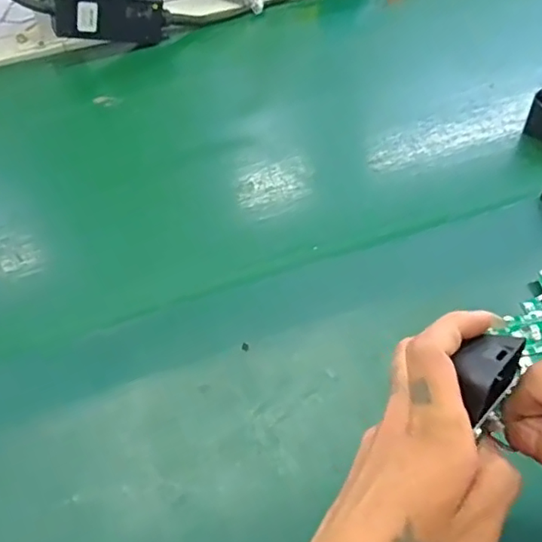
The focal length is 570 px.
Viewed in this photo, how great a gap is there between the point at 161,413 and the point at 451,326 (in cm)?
20.4

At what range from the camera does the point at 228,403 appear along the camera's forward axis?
1.221ft

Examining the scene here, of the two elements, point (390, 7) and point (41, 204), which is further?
point (390, 7)

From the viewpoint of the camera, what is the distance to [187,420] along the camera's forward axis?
367mm

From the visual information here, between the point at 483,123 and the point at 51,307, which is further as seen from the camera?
the point at 51,307

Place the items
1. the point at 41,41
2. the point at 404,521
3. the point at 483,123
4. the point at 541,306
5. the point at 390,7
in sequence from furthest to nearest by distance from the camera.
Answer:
the point at 390,7 → the point at 41,41 → the point at 483,123 → the point at 541,306 → the point at 404,521

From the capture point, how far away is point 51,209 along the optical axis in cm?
68.9

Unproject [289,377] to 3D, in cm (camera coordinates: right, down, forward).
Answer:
(1.2, 7.2, 38.1)

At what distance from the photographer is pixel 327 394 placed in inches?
14.73

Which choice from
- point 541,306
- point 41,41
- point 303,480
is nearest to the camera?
point 303,480

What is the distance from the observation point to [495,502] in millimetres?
232

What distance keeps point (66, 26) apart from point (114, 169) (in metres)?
0.175

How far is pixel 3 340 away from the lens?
0.619 meters

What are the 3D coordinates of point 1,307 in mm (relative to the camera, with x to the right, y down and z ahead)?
(-305, 41, 634)

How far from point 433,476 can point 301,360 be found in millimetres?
167

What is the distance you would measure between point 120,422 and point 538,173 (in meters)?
0.430

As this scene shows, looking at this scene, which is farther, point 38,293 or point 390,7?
point 390,7

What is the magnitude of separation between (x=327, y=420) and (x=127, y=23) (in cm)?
49.3

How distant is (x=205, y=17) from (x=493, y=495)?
61.6 centimetres

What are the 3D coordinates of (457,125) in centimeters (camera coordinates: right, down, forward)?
(17.7, -13.8, 54.7)

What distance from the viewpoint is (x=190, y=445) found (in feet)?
1.173

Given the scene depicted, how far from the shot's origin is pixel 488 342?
0.264 m

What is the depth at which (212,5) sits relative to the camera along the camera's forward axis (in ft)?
2.268
